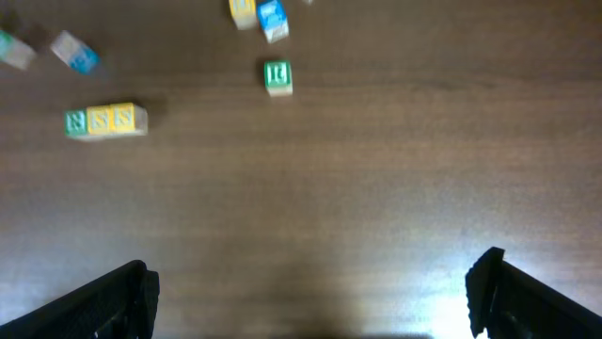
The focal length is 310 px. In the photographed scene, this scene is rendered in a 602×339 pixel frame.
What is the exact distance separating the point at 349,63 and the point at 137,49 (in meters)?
0.28

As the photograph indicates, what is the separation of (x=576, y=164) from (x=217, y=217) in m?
0.44

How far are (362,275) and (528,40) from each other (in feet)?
1.18

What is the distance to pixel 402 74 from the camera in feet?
1.26

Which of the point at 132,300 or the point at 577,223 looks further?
the point at 577,223

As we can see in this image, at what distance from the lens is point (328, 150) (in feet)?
1.26

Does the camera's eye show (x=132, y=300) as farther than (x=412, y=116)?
No

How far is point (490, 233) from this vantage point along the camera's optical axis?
14.38 inches

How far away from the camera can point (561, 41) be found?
0.38 meters

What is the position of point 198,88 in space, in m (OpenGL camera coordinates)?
(-0.132, 0.105, -0.401)

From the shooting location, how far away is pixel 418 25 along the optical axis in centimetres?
38.8

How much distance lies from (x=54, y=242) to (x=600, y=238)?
26.84 inches

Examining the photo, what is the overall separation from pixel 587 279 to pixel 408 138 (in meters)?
0.26

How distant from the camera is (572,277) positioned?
0.36 metres

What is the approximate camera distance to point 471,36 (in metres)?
0.38

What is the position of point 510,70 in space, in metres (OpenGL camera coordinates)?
(0.265, 0.123, -0.378)

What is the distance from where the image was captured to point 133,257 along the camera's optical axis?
15.46 inches

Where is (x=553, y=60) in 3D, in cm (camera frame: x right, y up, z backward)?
(31.7, 13.4, -37.5)

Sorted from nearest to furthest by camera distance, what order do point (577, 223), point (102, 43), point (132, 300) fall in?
point (132, 300) → point (577, 223) → point (102, 43)

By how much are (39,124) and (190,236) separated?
0.26 meters

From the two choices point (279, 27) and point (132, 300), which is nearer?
point (132, 300)

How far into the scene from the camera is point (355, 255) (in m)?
0.37

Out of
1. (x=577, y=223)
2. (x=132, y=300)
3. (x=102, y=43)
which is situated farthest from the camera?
(x=102, y=43)
